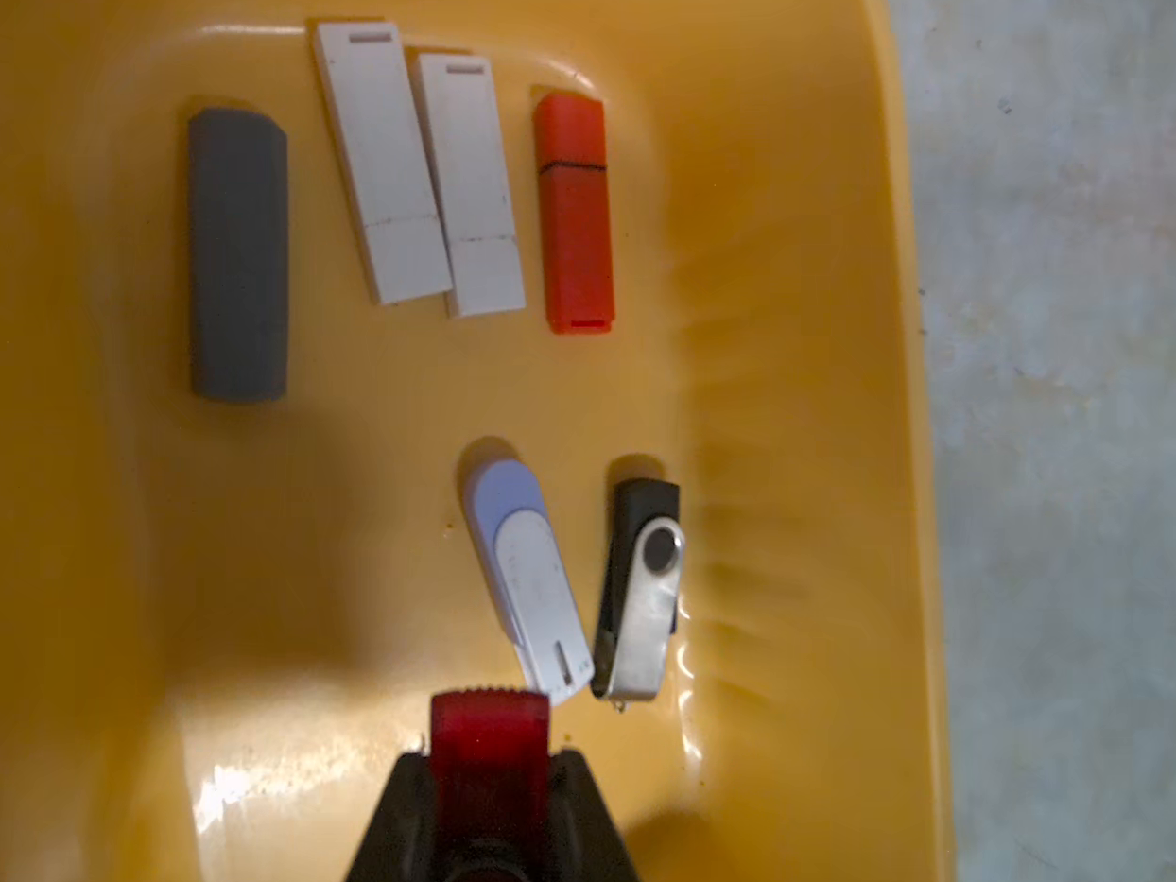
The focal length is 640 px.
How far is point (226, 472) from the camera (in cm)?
13.6
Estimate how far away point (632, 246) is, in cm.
17.2
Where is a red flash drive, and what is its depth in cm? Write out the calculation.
Pixel: (489, 722)
Edge pixels: (430, 767), (547, 771)
Size in pixels = sqrt((547 - 430)^2 + (771 - 767)^2) = 117 px
Actual size ≈ 1.5 cm
Depth = focal length * actual size / size in pixels = 640 * 1.5 / 117 = 8.2 cm
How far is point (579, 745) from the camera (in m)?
0.17
